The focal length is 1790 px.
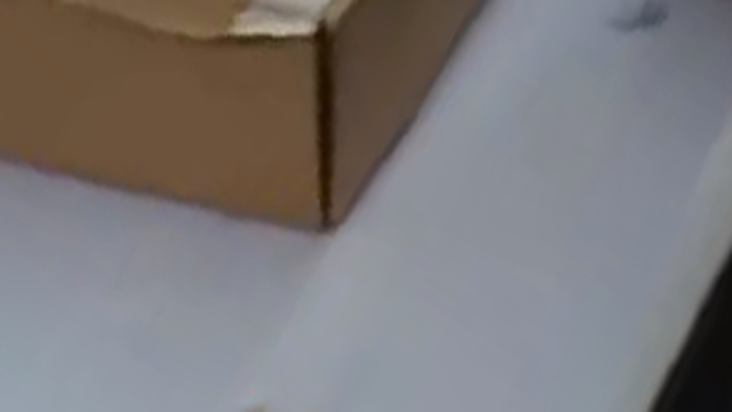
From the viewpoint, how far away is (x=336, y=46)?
0.498 metres

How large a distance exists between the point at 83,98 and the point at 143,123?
0.019 meters

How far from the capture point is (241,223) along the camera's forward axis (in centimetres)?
53.5

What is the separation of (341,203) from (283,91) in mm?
46

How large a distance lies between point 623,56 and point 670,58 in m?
0.016

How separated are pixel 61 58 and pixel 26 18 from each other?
1.5cm

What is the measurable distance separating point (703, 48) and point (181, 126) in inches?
7.58

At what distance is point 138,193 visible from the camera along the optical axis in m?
0.544

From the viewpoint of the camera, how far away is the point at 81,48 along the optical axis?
0.510m

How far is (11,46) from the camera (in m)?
0.519

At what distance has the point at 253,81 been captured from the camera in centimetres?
49.5

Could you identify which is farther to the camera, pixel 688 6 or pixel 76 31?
pixel 688 6

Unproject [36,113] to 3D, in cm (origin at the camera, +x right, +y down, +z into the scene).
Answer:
(-9.9, -2.8, 53.5)

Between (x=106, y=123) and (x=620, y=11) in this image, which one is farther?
(x=620, y=11)

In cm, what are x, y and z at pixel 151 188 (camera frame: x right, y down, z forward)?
(-6.5, -0.5, 54.0)

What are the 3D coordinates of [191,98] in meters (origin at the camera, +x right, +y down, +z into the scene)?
(-0.050, -0.031, 0.507)

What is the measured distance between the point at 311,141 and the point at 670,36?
0.164m

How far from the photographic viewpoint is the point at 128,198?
544 mm

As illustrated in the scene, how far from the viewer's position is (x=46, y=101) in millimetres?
528

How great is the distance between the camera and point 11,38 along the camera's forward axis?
51.6cm
